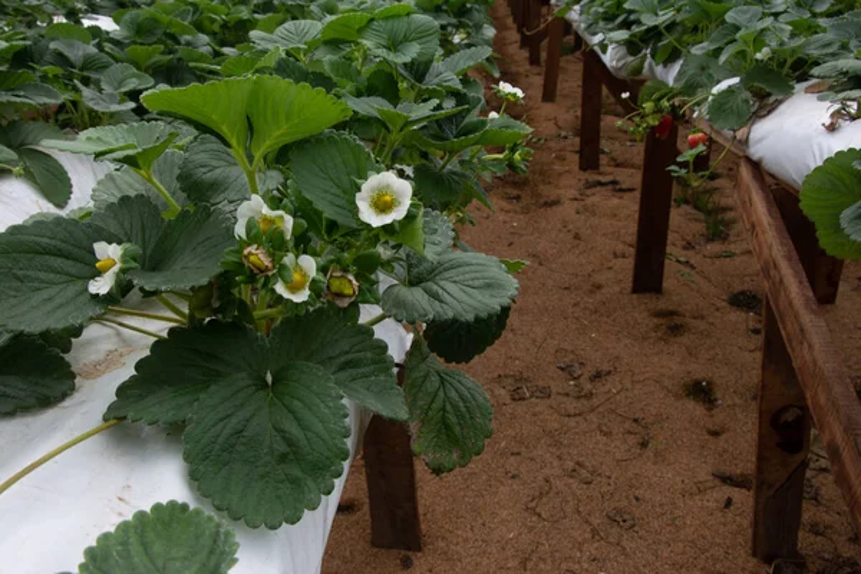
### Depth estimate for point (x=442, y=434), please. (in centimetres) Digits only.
82.5

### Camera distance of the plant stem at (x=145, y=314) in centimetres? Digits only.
77.3

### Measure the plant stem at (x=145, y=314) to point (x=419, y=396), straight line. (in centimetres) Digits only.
18.8

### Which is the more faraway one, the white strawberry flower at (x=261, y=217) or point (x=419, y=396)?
point (x=419, y=396)

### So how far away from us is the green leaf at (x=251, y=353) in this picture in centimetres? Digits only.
72.8

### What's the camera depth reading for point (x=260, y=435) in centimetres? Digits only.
68.1

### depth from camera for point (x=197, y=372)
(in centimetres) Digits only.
71.9

